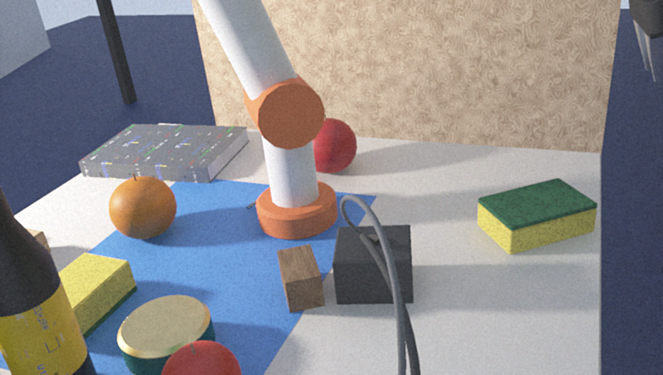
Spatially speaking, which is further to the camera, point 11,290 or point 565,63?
point 565,63

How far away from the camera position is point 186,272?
0.68 m

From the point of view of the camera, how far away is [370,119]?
46.02 inches

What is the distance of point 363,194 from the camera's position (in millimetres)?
799

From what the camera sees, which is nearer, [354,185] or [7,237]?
[7,237]

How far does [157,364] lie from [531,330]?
13.24 inches

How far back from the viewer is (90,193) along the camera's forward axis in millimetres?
881

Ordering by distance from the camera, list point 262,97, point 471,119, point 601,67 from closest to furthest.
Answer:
point 262,97, point 601,67, point 471,119

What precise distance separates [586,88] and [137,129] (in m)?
0.76

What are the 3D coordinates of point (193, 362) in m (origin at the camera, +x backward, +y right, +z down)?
(-0.463, -0.108, 0.137)

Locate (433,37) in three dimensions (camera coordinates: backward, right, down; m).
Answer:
(-1.046, 0.180, -0.264)

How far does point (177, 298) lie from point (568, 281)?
0.39 meters

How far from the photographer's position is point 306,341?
1.831 feet

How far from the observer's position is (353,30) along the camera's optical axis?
1094mm

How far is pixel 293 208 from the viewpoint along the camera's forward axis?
71.2cm

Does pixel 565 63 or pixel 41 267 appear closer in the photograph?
pixel 41 267

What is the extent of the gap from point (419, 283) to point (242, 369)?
0.660ft

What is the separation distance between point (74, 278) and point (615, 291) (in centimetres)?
151.9

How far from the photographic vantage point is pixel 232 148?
37.03 inches

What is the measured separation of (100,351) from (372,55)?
732mm

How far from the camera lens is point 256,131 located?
1.03 meters

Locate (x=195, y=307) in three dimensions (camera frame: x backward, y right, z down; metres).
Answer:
(-0.563, -0.129, 0.114)

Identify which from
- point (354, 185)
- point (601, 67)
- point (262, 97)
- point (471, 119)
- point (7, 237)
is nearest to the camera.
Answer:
point (7, 237)
